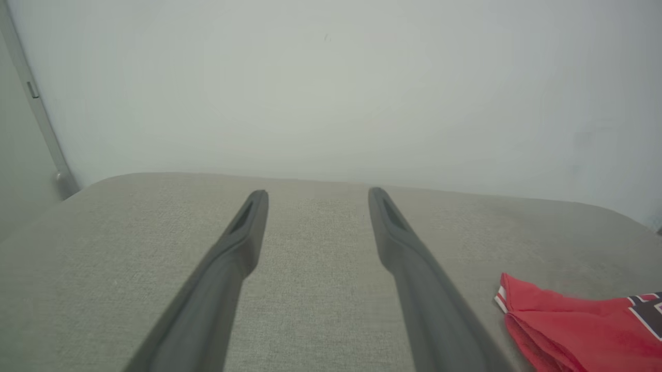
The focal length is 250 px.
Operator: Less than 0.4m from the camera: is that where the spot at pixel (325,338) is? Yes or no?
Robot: yes
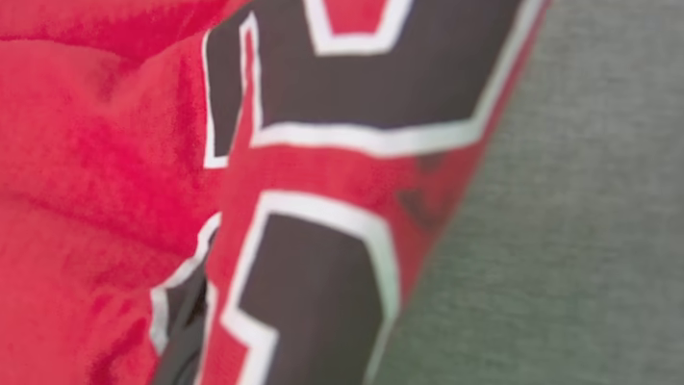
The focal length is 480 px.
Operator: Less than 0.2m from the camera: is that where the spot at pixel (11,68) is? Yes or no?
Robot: yes
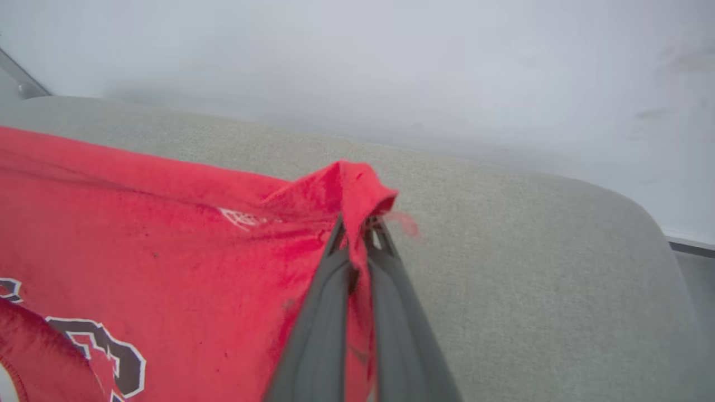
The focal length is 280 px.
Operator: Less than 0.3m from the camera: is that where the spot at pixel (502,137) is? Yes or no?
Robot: no
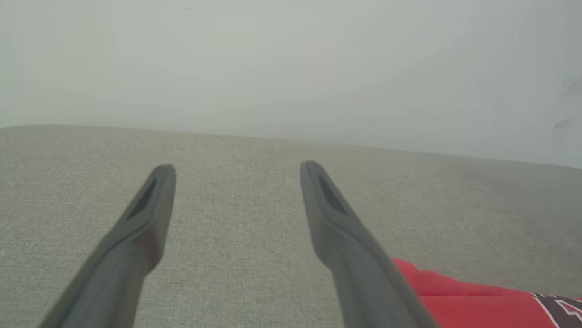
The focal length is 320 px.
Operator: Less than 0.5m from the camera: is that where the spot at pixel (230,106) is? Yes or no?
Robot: no
